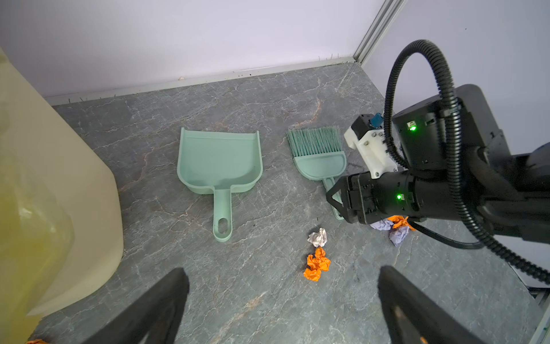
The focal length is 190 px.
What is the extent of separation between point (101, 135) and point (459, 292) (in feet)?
2.319

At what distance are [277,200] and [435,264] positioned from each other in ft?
1.099

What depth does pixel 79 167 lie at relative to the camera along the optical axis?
199 mm

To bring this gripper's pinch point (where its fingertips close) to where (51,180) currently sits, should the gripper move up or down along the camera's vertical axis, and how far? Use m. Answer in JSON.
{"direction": "up", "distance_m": 0.043}

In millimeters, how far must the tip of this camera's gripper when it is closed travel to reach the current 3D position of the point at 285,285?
241

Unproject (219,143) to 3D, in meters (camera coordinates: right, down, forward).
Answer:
(-0.115, -0.047, 0.377)

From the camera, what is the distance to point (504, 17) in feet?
1.245

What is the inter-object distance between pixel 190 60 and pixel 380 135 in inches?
15.64

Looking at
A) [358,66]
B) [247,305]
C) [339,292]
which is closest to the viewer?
[247,305]

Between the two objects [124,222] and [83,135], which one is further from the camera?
[83,135]

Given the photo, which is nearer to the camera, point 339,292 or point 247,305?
point 247,305

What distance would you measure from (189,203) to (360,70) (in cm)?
58.9

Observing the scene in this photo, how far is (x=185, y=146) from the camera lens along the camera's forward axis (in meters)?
0.357

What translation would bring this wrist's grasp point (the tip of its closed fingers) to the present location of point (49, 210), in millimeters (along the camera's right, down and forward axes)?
(-154, -25, 37)

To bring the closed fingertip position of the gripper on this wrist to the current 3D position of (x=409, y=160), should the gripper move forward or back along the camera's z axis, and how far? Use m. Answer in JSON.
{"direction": "forward", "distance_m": 0.112}

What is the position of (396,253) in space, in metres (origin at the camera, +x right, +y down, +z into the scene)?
(0.226, 0.150, 0.371)

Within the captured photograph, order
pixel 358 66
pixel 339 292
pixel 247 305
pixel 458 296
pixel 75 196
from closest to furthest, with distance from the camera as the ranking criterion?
pixel 75 196, pixel 247 305, pixel 339 292, pixel 458 296, pixel 358 66

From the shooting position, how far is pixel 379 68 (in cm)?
61.5

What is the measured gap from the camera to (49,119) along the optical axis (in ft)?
0.592

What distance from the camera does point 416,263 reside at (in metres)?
0.372

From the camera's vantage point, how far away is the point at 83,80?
1.138 ft

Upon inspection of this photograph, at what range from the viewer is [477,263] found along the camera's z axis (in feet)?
1.330

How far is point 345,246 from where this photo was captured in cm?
35.3

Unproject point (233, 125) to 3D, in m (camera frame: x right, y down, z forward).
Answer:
(-0.093, -0.085, 0.403)

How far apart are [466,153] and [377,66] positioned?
1.838ft

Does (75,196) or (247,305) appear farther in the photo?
(247,305)

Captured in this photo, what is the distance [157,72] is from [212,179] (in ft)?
0.810
